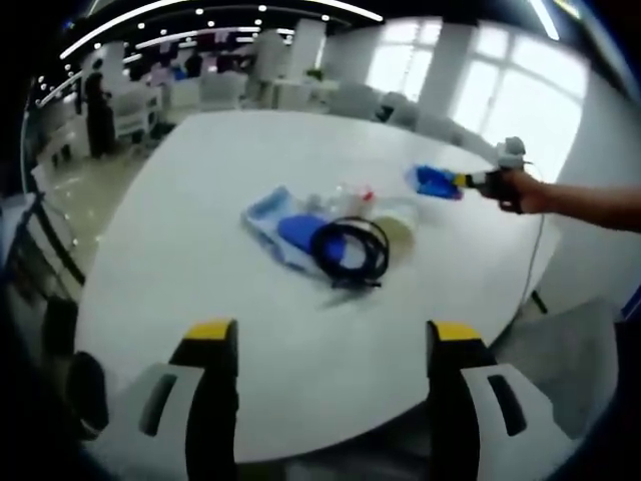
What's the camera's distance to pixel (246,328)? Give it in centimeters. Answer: about 20.3 cm
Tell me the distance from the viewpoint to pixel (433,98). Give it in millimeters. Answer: about 2352 mm
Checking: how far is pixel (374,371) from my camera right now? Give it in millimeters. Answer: about 195 mm
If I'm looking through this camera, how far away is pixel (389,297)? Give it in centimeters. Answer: about 27.5 cm
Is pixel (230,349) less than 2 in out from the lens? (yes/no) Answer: no
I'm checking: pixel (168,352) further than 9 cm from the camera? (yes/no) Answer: yes
